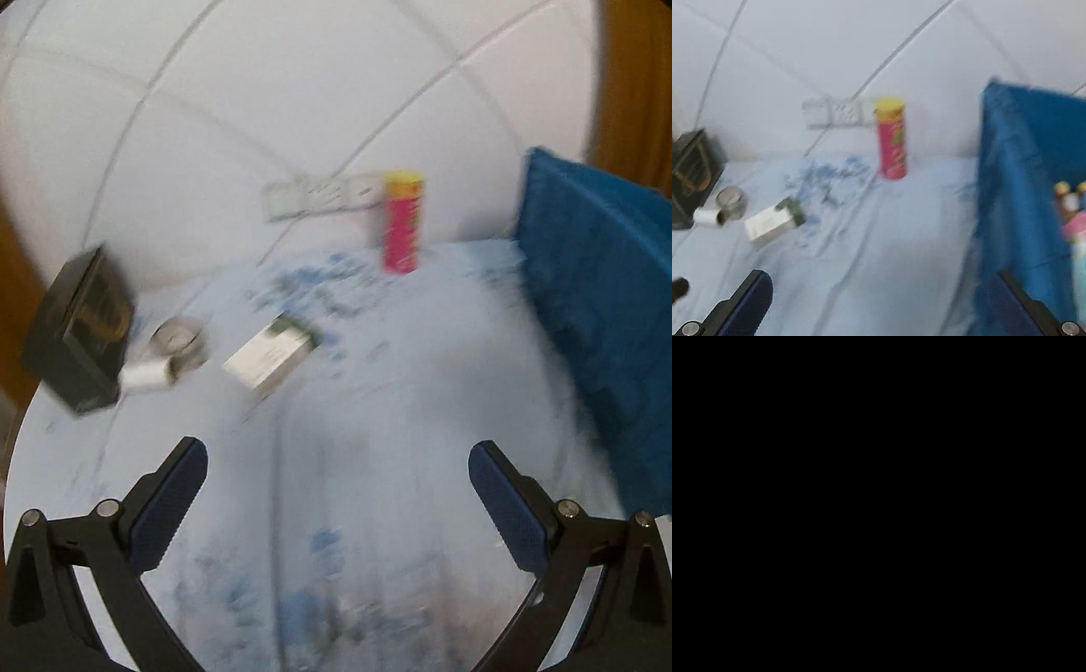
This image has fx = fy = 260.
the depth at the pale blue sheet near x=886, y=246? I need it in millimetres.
531
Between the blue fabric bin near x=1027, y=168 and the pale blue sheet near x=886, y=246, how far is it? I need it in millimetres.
364
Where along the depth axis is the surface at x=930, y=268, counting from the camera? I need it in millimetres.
476
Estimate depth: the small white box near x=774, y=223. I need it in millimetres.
566
